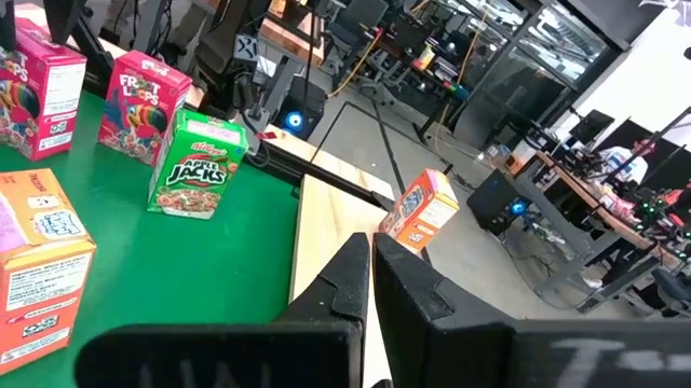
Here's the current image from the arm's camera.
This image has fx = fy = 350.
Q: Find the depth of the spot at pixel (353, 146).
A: 3.23 metres
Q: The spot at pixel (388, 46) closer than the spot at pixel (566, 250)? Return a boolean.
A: false
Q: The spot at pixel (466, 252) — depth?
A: 2.67 metres
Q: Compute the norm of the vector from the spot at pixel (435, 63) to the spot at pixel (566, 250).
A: 2.58 metres
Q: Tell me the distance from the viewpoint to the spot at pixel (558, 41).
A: 4.03 metres
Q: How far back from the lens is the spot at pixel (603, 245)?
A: 2.61 metres
